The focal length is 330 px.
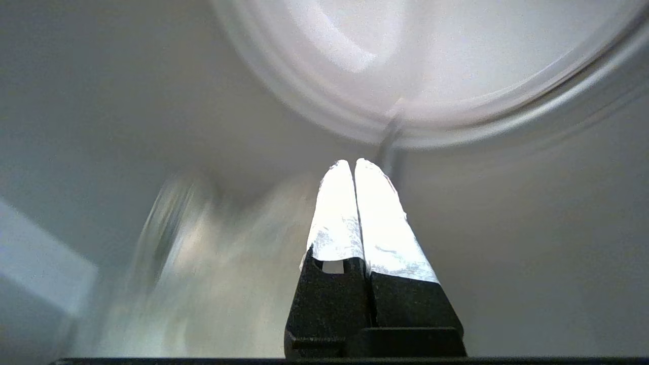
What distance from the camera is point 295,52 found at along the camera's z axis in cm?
42.3

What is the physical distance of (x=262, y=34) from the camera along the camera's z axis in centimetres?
41.6

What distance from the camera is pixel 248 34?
16.17 inches

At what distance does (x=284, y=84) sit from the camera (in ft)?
1.37
